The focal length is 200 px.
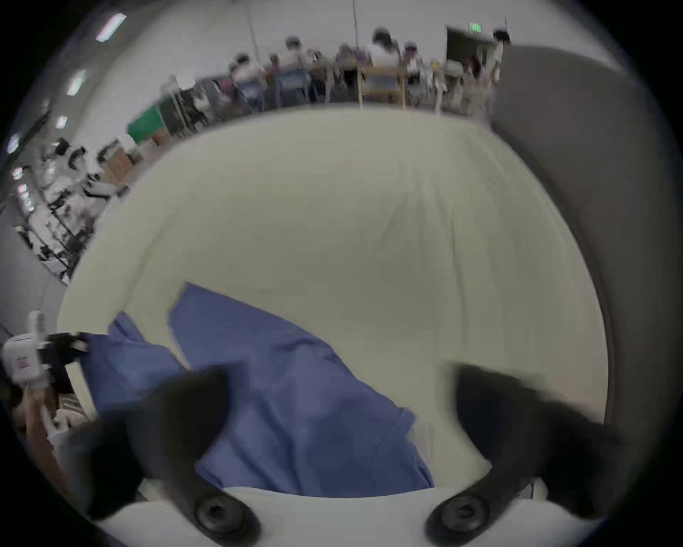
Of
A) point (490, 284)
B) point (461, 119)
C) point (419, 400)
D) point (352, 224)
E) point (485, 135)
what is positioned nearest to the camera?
point (419, 400)

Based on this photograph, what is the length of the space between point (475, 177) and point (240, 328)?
1.802 ft

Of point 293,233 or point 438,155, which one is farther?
point 438,155

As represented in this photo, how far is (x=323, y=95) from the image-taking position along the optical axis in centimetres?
229.5

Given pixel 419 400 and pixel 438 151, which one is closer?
pixel 419 400

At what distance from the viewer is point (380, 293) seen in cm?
24.5

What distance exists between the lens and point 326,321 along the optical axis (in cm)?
23.2

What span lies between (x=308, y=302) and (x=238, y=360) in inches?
4.48

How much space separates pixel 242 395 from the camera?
186mm

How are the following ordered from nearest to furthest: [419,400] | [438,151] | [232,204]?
1. [419,400]
2. [232,204]
3. [438,151]

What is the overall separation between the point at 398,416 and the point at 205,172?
77.9cm

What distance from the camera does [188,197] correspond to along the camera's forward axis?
1.443ft

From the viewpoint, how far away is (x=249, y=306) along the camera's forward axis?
9.76 inches

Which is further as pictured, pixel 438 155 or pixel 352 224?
pixel 438 155

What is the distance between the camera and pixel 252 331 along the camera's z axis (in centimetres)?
22.8

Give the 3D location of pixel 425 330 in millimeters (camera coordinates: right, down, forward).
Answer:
(96, 65, 215)

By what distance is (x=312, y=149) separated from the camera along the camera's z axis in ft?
1.587

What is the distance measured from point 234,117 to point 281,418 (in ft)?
14.178

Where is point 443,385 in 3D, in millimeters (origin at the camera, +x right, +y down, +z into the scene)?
(109, 120, 179)

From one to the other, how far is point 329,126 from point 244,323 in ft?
2.250

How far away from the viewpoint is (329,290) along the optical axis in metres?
0.252

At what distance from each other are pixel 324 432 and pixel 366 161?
0.496 m

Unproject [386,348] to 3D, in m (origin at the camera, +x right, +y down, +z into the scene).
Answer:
(0.049, 0.081, 0.209)
